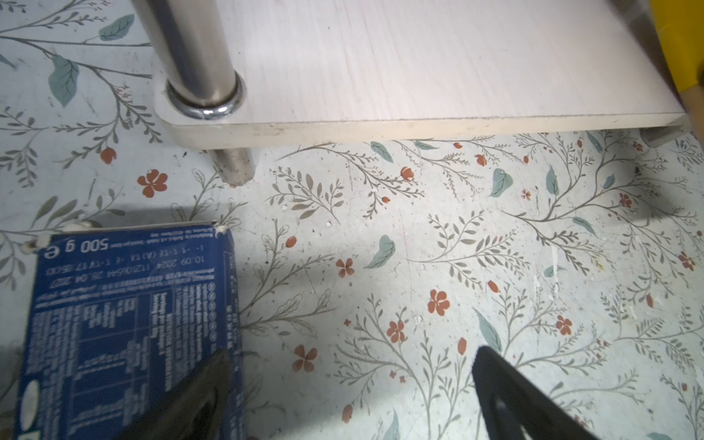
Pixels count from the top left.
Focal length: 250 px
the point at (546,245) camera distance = 20.6 cm.
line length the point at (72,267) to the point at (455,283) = 20.5 cm.
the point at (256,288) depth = 14.5 cm.
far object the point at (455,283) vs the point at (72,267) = The point at (455,283).
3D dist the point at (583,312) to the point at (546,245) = 5.3 cm.
